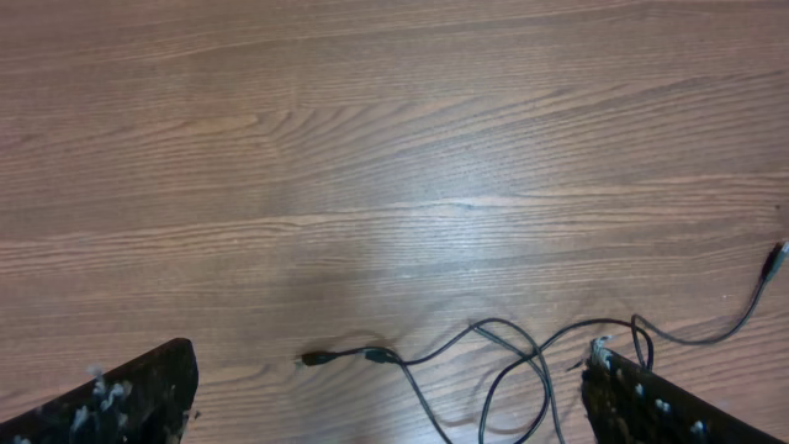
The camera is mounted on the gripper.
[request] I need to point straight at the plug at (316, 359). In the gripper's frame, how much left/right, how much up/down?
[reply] Left by 8.8 cm, down by 25.6 cm
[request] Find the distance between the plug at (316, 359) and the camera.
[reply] 43.8 cm
